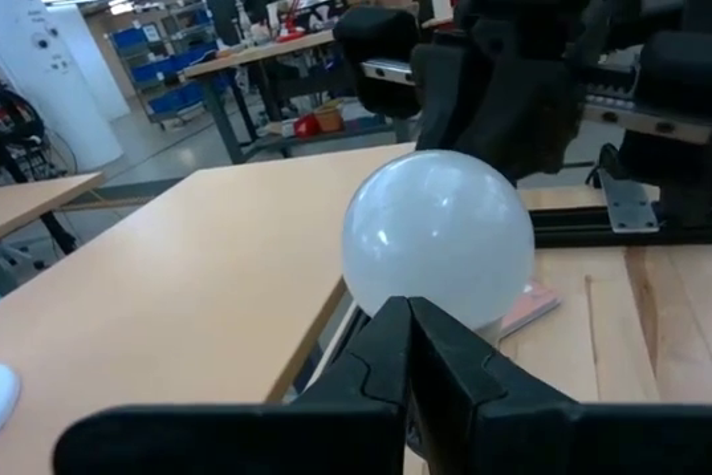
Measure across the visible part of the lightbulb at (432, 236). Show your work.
True size ≈ 5.7 cm
Endpoints: (345, 223), (533, 251)
Size in the image = √((533 − 345)² + (251 − 223)²) = 190 px
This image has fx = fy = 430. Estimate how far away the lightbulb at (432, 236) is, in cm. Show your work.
Distance from the camera = focal length × true size / size in the image = 430 × 5.7 / 190 = 12.9 cm
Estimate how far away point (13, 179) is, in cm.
214.1
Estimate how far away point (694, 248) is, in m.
0.495
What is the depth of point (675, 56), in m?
0.149
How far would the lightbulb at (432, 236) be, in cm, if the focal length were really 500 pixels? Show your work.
Distance from the camera = focal length × true size / size in the image = 500 × 5.7 / 190 = 15.0 cm
